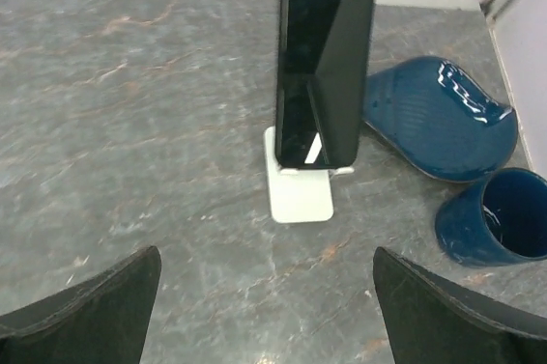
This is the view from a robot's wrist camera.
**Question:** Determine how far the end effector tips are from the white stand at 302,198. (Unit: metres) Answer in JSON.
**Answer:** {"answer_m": 0.253}

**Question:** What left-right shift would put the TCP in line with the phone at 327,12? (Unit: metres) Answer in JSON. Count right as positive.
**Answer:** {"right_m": 0.046}

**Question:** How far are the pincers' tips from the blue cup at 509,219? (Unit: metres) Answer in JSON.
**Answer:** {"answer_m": 0.356}

